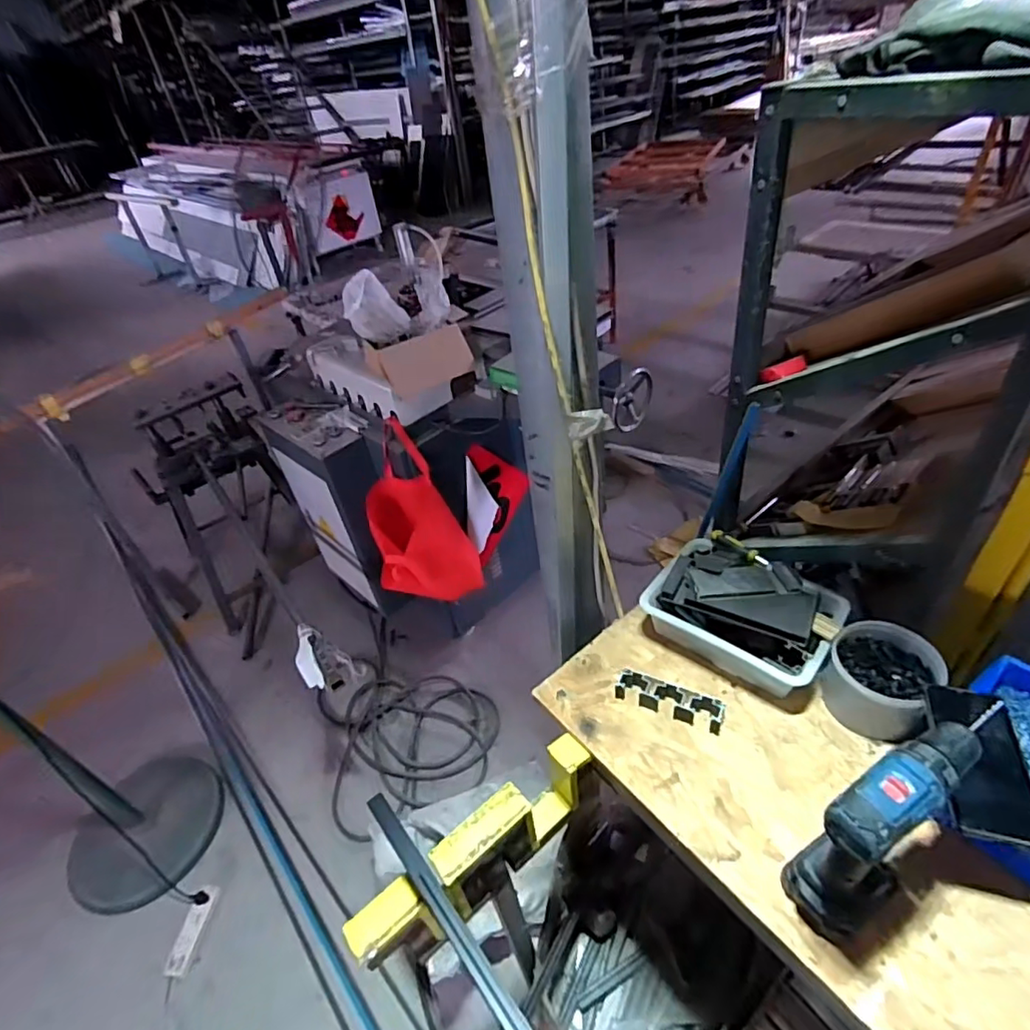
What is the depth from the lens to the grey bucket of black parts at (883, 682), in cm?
71.7
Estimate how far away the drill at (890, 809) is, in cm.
52.9
